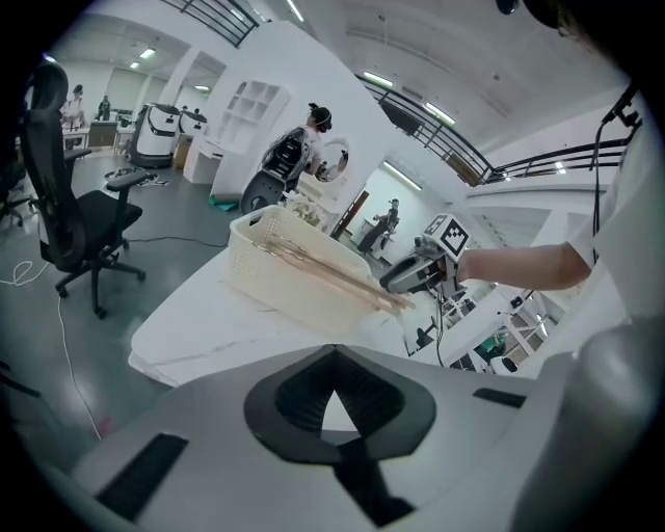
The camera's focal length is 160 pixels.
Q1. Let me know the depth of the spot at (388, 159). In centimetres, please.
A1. Roughly 346.1 centimetres.

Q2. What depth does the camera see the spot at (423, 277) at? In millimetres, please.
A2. Depth: 276 millimetres.

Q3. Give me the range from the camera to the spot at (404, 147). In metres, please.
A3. 2.749 metres or so.

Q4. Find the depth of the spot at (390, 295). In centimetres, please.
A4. It's roughly 31.3 centimetres from the lens.

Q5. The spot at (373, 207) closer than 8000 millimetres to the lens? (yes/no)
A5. Yes.

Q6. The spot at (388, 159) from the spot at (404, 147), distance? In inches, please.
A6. The distance is about 29.3 inches.

